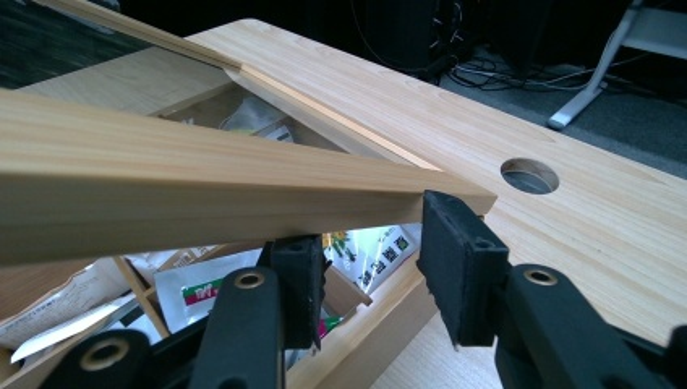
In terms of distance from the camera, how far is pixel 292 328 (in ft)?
0.248

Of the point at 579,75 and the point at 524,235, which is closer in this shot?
the point at 524,235

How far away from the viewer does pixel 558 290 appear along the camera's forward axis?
0.063 m

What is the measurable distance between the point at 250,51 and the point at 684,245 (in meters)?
0.532

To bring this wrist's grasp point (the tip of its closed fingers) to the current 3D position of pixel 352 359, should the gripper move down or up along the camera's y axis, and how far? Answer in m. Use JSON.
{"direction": "down", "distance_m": 0.060}

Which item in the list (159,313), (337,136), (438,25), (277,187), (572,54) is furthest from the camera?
(572,54)

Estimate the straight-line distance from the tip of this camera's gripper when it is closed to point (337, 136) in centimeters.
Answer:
13.1

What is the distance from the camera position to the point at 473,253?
70 millimetres

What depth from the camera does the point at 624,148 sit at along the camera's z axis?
1.365 m

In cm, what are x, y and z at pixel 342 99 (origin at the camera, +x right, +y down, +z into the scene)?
(0.0, -11.2, 41.6)

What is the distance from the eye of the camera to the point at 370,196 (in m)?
0.089

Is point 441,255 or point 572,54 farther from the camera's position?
point 572,54

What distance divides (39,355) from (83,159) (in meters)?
0.169

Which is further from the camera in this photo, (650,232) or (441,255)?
(650,232)

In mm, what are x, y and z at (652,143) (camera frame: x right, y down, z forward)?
(1222, -201, 1382)

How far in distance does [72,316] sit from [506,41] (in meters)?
1.889

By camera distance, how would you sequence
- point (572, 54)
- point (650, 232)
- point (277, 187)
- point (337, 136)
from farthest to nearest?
point (572, 54) > point (650, 232) > point (337, 136) > point (277, 187)

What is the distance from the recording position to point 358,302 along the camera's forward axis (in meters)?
0.153

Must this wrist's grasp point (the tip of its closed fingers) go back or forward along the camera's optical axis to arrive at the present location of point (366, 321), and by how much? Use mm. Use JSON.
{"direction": "forward", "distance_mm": 32}

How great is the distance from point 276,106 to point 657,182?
33.2cm

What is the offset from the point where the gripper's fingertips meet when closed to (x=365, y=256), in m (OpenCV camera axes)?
(0.003, 0.027, 0.079)

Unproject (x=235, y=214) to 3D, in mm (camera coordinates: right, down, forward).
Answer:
(-20, 4, 66)

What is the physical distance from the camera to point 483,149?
34.4cm

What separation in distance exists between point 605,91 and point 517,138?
5.722 ft

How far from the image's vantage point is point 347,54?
50.6 cm

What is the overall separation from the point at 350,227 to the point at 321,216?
1.3 centimetres

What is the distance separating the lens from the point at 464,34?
5.930 ft
